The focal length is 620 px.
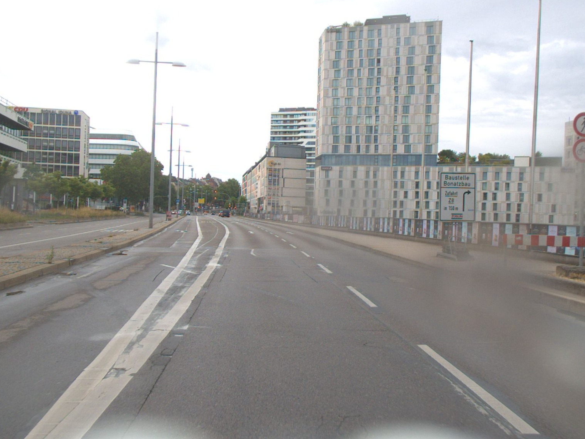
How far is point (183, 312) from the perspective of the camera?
374 inches

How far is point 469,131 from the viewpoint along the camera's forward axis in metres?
28.3

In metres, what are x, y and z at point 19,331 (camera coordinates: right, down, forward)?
(-3.46, 1.35, 7.79)

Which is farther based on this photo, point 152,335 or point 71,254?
point 71,254

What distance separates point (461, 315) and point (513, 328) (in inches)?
54.2

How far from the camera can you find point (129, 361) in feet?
20.5

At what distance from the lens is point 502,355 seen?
6841 mm

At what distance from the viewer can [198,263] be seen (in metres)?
18.3

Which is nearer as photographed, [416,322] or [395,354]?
[395,354]

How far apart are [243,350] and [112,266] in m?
10.9

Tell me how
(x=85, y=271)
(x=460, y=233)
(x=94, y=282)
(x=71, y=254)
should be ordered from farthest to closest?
1. (x=460, y=233)
2. (x=71, y=254)
3. (x=85, y=271)
4. (x=94, y=282)

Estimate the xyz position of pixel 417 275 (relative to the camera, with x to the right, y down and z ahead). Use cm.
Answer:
(313, 134, 1564)

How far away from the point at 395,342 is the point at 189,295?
489 centimetres

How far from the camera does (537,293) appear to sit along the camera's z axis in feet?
38.6

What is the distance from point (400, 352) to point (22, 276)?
9096 mm

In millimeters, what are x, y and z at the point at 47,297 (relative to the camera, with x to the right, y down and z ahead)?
(-4247, 1293, 10678)

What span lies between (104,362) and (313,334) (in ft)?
9.01

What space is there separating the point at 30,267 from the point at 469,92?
21029 mm

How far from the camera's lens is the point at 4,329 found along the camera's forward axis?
7.84 meters

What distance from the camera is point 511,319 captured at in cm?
918

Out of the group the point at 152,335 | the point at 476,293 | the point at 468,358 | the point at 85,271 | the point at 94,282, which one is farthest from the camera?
the point at 85,271

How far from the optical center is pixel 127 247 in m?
25.2

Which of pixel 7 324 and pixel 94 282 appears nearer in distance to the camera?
pixel 7 324
